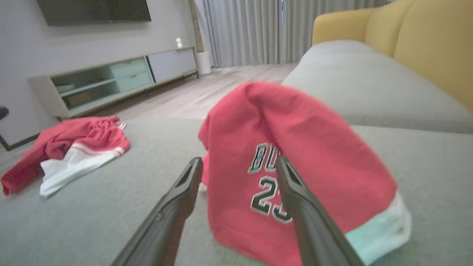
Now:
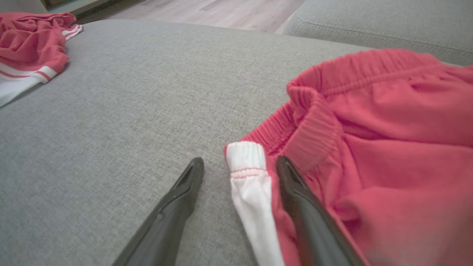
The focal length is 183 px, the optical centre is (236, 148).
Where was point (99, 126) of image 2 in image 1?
[165, 173]
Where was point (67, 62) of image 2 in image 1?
[129, 145]
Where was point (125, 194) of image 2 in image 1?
hidden
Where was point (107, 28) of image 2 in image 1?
[145, 124]
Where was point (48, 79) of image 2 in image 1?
[120, 154]
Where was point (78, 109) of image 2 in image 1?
[149, 167]
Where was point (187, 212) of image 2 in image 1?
on the gripper
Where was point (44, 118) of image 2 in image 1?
[128, 173]
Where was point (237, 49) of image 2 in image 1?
hidden
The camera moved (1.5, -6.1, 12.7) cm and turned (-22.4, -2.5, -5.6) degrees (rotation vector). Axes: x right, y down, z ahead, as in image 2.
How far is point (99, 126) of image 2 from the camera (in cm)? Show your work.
Match in image 1: (165, 173)
Lens distortion: small
Corrected for the turn = (165, 173) rotated by (22.4, 2.5, 5.6) degrees = (174, 94)
Shift in x = 174 − 99 = 75 px
Pixels from centre = 174 − 236 = -62 px
Depth = (focal length × move right − pixels from centre × move ahead) / shift = (183 × 1.5 − (-62) × 12.7) / 75 = (274.5 − (-787.4)) / 75 = 1061.9 / 75 = 14.2 cm
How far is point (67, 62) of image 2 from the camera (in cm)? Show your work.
Match in image 1: (129, 145)
Lens distortion: too large to triangulate
Depth by eye ≈ 21.7 cm
